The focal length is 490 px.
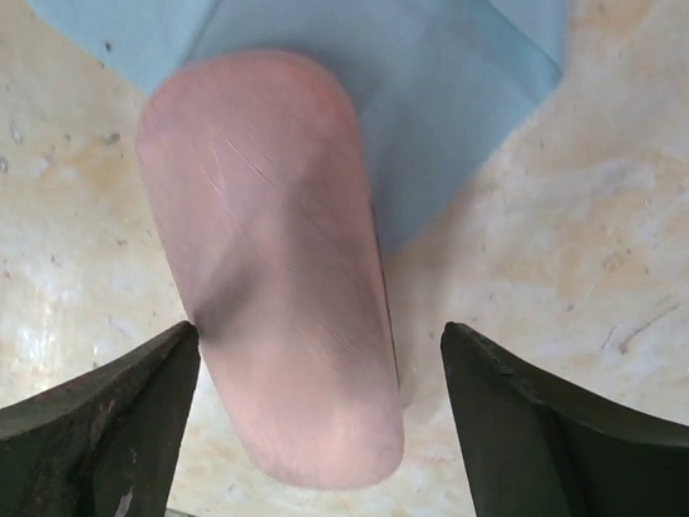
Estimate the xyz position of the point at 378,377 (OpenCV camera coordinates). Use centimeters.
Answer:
(1.0, 3.6, 15.0)

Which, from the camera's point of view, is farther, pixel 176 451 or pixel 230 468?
pixel 230 468

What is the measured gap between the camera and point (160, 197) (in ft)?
0.43

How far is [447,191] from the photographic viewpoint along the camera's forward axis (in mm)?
158

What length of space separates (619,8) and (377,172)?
78 mm

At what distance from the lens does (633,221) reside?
160mm

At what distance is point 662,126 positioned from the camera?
0.14 m

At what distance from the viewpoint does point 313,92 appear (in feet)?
0.38

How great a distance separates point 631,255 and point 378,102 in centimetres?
10.0

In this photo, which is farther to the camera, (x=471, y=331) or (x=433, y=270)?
(x=433, y=270)

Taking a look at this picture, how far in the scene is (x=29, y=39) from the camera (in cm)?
14.1

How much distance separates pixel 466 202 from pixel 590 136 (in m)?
0.04

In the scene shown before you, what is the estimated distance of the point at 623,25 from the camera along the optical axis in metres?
0.13

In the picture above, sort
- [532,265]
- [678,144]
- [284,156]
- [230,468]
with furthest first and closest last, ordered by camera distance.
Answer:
[230,468] → [532,265] → [678,144] → [284,156]

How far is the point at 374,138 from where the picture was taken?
0.493 feet

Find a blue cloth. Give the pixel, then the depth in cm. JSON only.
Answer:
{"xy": [437, 59], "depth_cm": 13.8}

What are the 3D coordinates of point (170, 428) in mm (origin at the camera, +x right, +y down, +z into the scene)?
(-43, 42, 120)

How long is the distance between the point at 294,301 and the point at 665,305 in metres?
0.14

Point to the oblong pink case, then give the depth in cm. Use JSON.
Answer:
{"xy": [274, 260], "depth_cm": 13.0}
